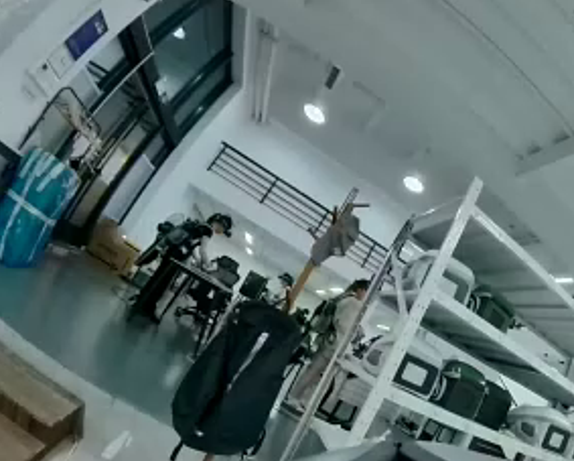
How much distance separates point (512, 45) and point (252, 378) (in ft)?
6.77

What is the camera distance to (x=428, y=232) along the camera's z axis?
154.5 centimetres

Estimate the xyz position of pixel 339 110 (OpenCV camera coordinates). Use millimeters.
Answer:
(906, -2303, 5806)

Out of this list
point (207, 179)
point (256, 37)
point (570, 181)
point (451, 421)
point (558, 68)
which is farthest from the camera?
point (207, 179)

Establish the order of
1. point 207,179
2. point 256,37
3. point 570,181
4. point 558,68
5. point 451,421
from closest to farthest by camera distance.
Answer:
point 451,421 < point 558,68 < point 570,181 < point 256,37 < point 207,179

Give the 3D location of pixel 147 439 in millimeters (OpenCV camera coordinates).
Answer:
(-727, 926, 1266)

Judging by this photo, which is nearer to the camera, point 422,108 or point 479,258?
point 479,258

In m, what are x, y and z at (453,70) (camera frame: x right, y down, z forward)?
(0.973, -1.081, 1.709)

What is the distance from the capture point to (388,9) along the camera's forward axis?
166.4cm

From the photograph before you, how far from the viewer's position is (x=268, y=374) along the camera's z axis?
997 millimetres

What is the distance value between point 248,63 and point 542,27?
538.4 cm

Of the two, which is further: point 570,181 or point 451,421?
point 570,181

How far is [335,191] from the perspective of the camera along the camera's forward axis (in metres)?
7.26

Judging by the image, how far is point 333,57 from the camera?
6.692ft

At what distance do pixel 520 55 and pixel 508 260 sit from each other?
1187mm

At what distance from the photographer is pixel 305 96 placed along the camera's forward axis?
239.12 inches

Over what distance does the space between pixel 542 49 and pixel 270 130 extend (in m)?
6.66

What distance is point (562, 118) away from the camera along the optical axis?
1.38m

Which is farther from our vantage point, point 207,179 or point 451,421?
point 207,179

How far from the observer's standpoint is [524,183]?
75.69 inches

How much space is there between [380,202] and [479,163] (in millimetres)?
5086

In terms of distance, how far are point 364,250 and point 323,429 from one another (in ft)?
19.49

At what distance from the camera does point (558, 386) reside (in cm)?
105.9
